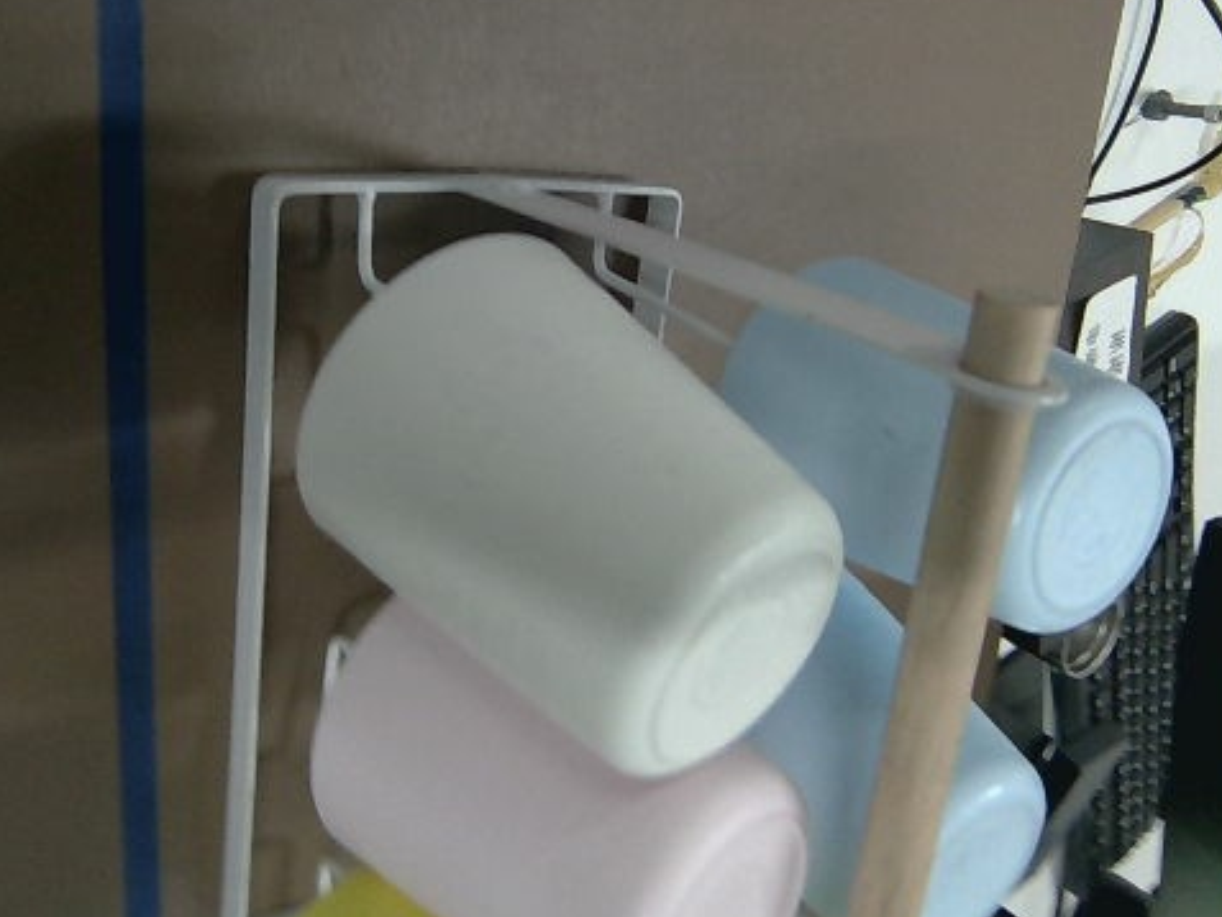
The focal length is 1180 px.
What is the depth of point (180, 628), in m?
0.320
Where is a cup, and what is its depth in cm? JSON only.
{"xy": [511, 452], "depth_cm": 20.5}
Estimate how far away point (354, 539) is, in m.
0.228
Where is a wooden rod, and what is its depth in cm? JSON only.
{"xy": [1013, 329], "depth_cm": 19.3}
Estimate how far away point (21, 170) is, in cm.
26.8
